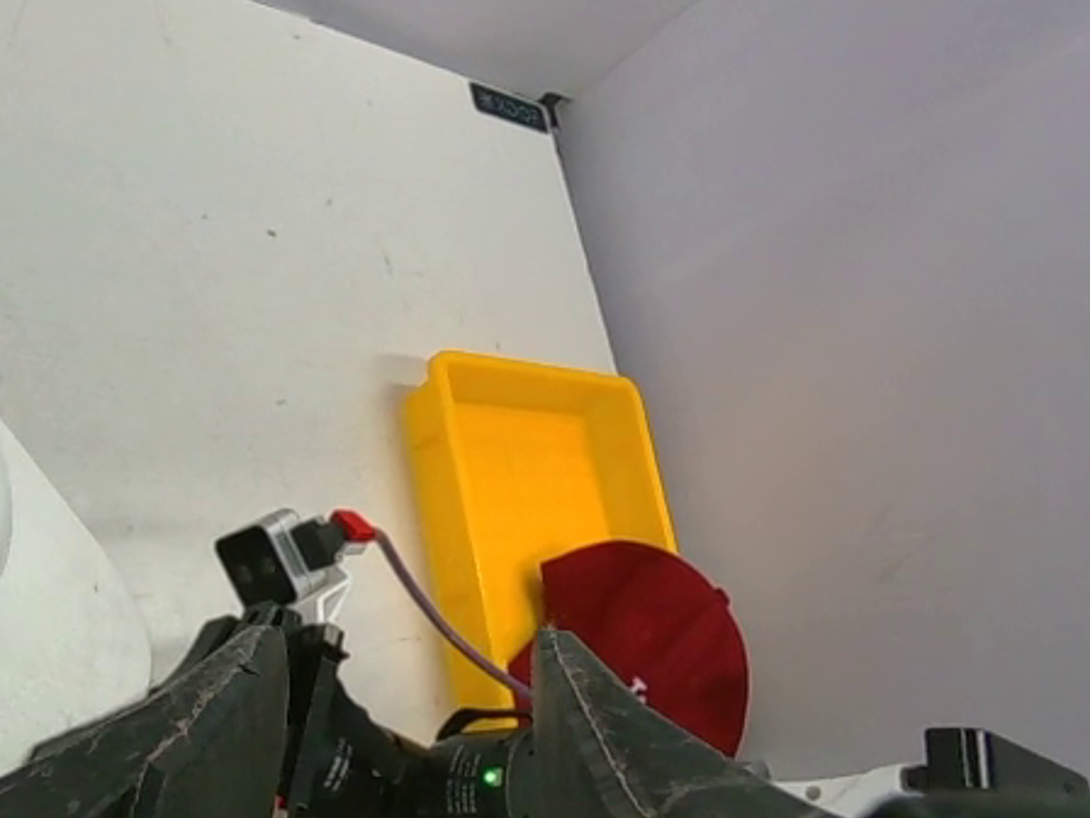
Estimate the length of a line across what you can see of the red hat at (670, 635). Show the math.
Real size ~ 17.9 cm
Edges: (570, 552), (746, 698)
Size in the image = sqrt((746 - 570)**2 + (698 - 552)**2) = 229 px
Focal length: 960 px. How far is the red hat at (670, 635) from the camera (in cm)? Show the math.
Distance = focal length * real size / size in the image = 960 * 17.9 / 229 = 75.0 cm
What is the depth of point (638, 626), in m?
0.73
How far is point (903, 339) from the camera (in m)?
0.81
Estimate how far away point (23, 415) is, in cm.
57.3
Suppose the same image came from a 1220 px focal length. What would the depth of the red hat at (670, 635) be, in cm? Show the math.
Distance = focal length * real size / size in the image = 1220 * 17.9 / 229 = 95.4 cm
